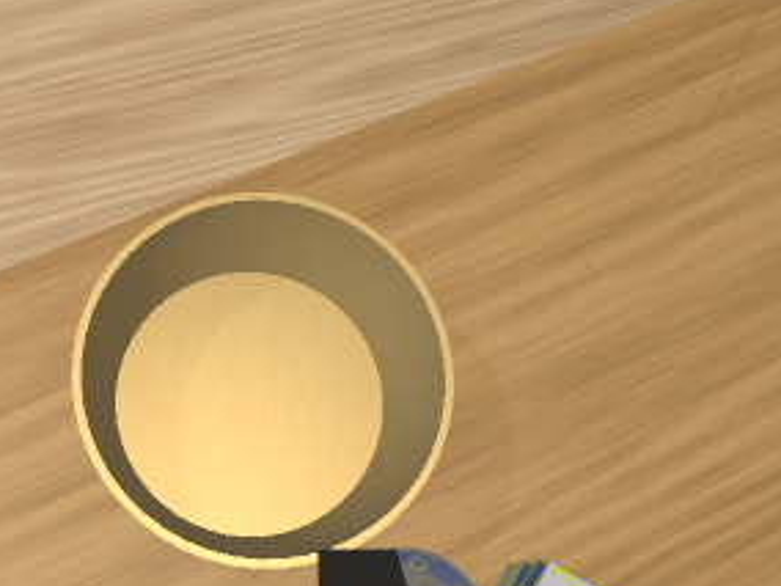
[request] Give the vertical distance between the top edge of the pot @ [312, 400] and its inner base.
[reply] ~42 millimeters
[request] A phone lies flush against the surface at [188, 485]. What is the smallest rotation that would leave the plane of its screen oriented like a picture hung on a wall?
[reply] ~90°
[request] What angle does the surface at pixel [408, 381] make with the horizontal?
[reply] ~77°
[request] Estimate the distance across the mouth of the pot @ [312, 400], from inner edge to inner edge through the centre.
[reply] ~100 millimeters
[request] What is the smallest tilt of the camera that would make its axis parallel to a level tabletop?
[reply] ~69°
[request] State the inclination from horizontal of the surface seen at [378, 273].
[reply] ~81°
